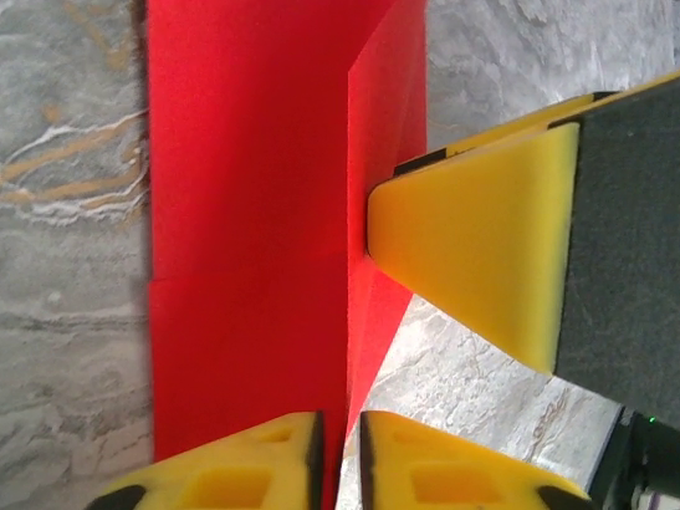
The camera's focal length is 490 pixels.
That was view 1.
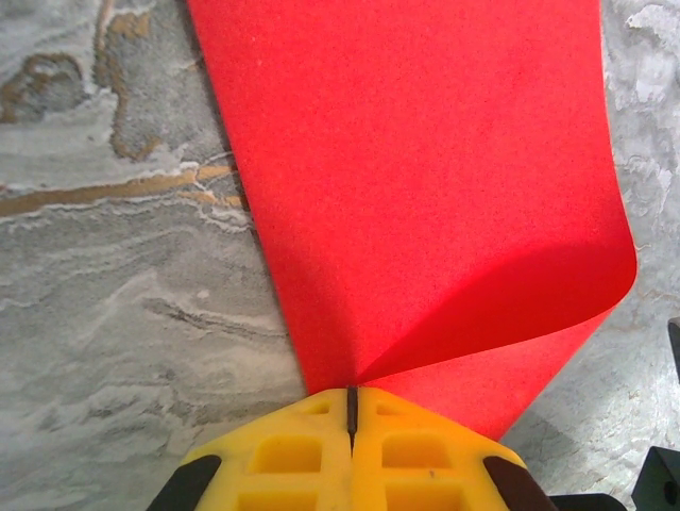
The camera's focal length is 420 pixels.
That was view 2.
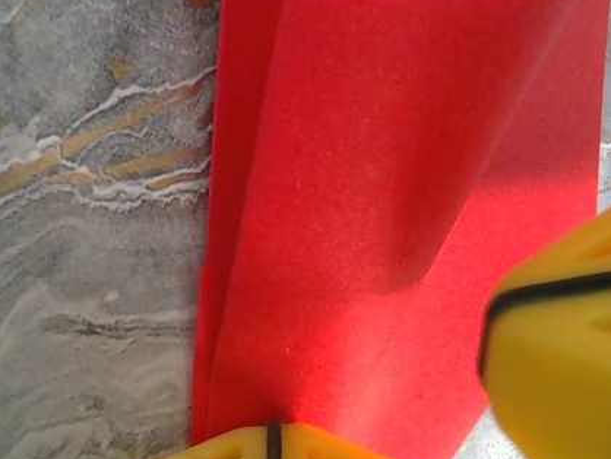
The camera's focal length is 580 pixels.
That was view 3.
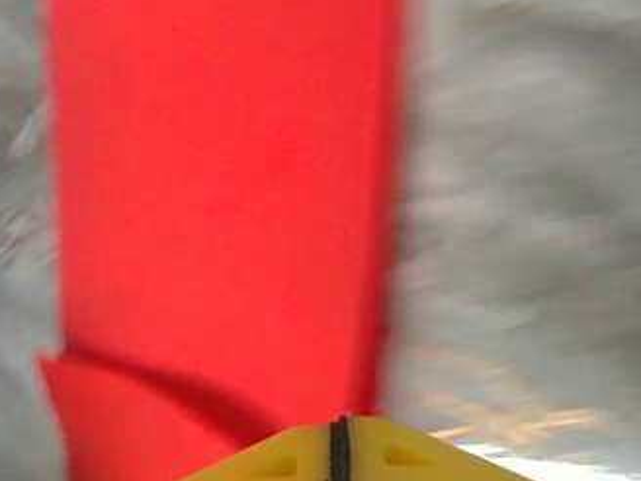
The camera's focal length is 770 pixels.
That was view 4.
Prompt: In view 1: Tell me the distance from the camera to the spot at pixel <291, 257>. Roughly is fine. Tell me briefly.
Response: Close to 11 cm.

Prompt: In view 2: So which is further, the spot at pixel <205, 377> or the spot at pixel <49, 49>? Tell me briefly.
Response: The spot at pixel <205, 377> is the farther one.

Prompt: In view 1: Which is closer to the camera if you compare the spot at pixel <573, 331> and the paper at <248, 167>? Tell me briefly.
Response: Looks like the spot at pixel <573, 331>.

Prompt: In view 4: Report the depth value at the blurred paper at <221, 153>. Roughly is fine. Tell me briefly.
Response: It's about 14 cm away.

